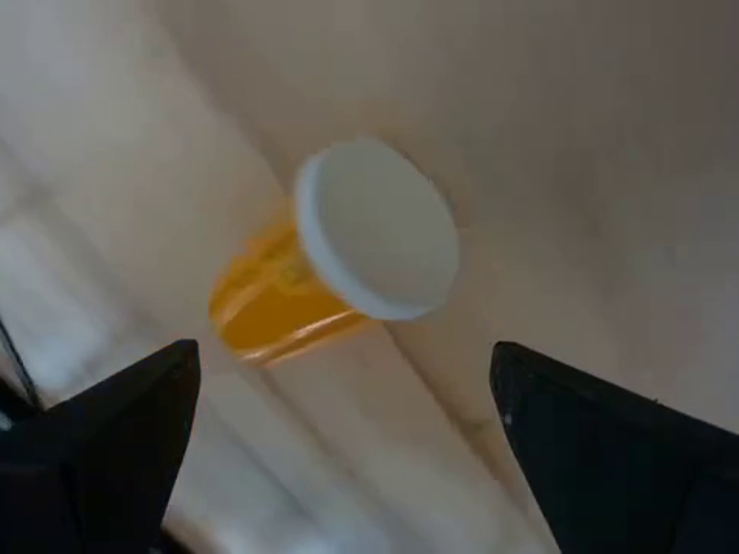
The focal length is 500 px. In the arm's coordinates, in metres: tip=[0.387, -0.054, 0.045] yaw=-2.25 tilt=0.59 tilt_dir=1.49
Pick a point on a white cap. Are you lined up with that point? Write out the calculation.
White cap: pixel (376, 230)
Where the gripper would land: (431, 247)
Error right in the image ≈ -0.005 m
Error up in the image ≈ 0.023 m
Image right, in the arm's axes = (cos(yaw), sin(yaw)) = (cos(-2.25), sin(-2.25)) = (-0.628, -0.778)
Image up, in the arm's axes = (-sin(yaw), cos(yaw)) = (0.778, -0.628)
Move = error right × image right + error up × image up = -0.005 × (-0.628, -0.778) + 0.023 × (0.778, -0.628) = (0.021, -0.011) m
New position = tip + move = (0.387, -0.054) + (0.021, -0.011) = (0.408, -0.065) m
Distance to move = √(0.021² + (-0.011)²) = 0.024 m
Lined up (within 0.02 m)? 0.024 ≥ 0.02, so no
